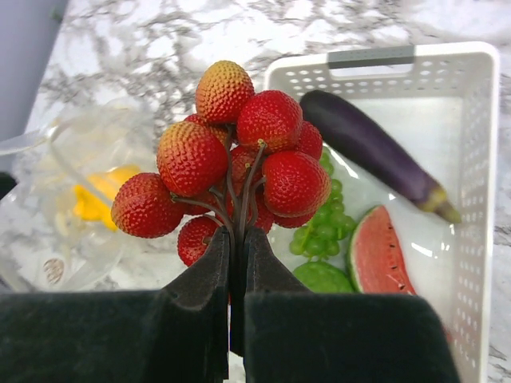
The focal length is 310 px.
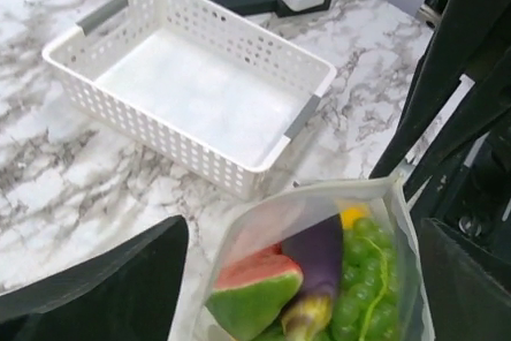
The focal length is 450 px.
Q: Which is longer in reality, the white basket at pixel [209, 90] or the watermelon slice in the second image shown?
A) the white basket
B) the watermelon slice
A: A
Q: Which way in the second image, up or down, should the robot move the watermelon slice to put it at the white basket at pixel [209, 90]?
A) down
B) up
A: B
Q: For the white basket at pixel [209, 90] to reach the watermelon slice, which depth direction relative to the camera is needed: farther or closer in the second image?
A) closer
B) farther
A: A
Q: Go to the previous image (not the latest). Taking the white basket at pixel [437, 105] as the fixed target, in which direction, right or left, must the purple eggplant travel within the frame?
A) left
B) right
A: B
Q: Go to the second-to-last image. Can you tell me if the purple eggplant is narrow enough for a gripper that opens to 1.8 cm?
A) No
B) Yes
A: A
